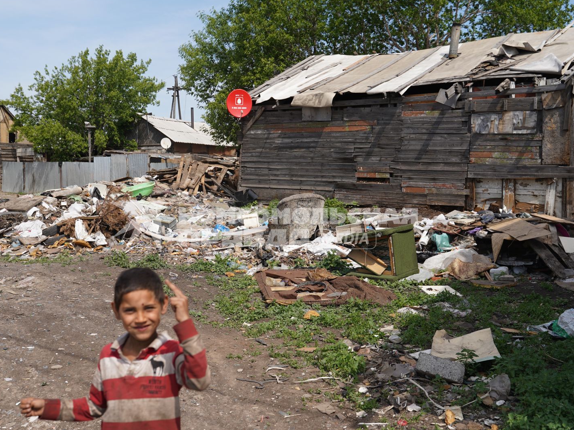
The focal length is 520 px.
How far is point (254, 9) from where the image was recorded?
2632cm

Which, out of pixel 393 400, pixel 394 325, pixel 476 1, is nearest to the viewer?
pixel 393 400

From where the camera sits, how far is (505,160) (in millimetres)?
12145

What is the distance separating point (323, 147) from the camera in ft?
49.6

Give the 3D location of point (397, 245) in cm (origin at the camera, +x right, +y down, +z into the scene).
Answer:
(178, 50, 844)

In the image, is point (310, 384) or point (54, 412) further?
point (310, 384)

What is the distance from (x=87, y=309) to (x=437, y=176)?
9.35 meters

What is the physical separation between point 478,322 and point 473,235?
4574 mm

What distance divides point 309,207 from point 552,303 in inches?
216

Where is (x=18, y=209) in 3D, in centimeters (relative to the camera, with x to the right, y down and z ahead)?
(-717, -14, 1346)

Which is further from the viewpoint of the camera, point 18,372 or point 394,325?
point 394,325

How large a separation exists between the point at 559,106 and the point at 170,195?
1184 cm

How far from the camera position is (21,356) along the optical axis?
5.08 m

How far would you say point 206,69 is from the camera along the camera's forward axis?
28.2 metres

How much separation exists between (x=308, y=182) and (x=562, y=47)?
7.21 meters

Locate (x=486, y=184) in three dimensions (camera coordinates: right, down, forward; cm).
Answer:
(476, -72, 1260)

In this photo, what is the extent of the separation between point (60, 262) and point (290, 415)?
23.7 feet

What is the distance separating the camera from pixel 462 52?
1493 centimetres

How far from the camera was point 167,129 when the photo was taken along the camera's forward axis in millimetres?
34495

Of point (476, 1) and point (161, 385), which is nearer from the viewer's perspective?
point (161, 385)

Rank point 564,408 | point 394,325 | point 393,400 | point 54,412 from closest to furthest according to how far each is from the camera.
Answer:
point 54,412 → point 564,408 → point 393,400 → point 394,325

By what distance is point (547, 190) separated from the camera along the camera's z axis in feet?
38.7

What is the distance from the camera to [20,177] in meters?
25.5
